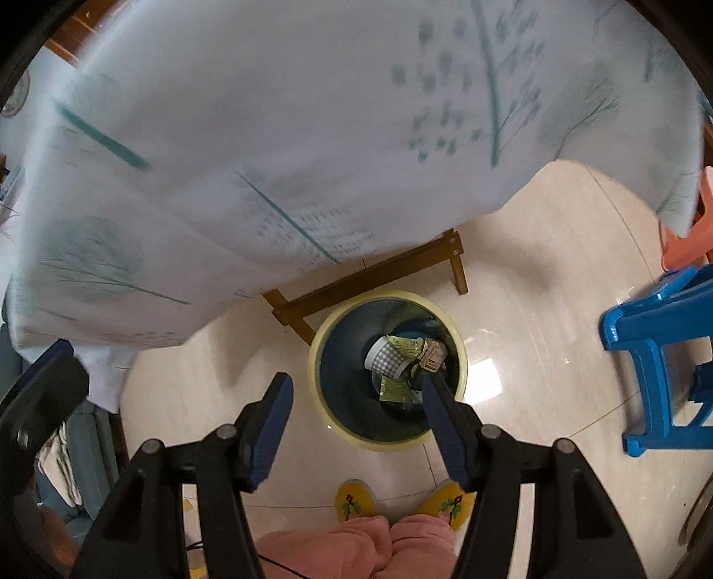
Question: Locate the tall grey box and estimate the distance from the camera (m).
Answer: There isn't a tall grey box in this view.

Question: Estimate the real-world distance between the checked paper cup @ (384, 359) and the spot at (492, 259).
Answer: 0.347 metres

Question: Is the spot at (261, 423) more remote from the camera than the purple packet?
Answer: I can't answer that: there isn't a purple packet in the photo.

